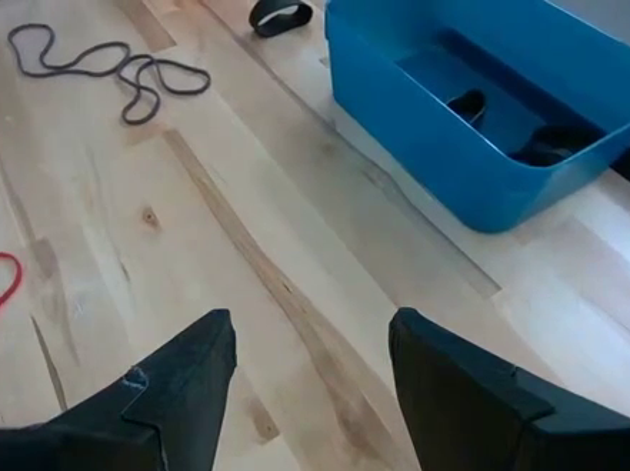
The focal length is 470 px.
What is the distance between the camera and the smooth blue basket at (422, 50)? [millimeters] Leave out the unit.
374

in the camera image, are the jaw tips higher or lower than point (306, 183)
lower

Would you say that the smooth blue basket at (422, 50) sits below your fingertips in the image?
no

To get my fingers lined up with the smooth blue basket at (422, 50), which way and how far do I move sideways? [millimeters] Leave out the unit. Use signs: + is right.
108

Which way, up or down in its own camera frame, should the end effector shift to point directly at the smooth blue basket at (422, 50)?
up

